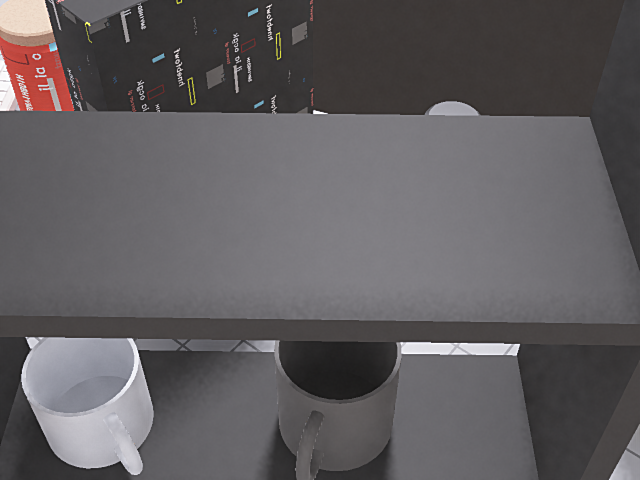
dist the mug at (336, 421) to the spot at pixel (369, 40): 87.4 centimeters.
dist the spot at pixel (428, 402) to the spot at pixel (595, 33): 61.6 centimeters.
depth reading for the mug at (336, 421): 57.9 centimeters.
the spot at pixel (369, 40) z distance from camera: 132.8 centimeters.
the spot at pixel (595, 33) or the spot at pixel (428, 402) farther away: The spot at pixel (595, 33).
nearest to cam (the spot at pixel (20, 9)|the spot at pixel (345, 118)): The spot at pixel (345, 118).
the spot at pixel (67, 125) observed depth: 51.0 centimeters.
